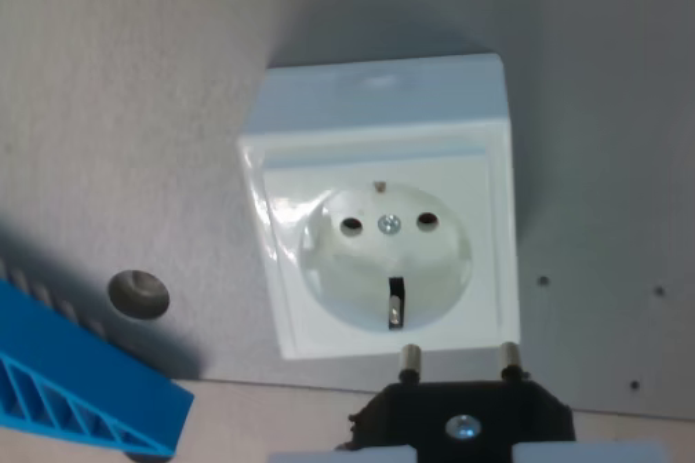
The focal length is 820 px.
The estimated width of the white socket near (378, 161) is 2.3 inches.
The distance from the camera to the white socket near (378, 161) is 7.2 inches.
